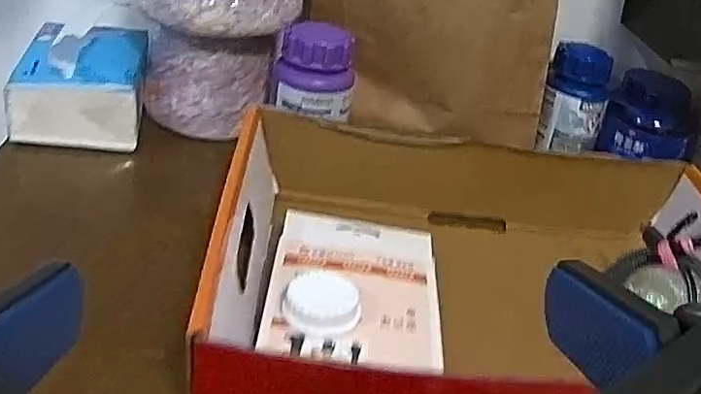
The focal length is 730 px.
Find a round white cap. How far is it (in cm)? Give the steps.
Location: (321, 301)
Edge pixels: (281, 303), (360, 303)
Size in the image = 360 − 281 = 79 px
Actual size ≈ 4.0 cm
Distance from the camera = focal length × actual size / size in the image = 730 × 4.0 / 79 = 37.0 cm
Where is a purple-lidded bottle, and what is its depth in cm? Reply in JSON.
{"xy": [314, 73], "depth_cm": 53.3}
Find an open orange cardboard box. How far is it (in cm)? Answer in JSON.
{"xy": [224, 267], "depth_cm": 33.4}
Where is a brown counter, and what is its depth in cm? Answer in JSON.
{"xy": [88, 218], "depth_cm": 45.7}
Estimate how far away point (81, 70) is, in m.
0.527
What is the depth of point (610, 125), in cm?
60.8
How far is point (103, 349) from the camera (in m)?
0.351
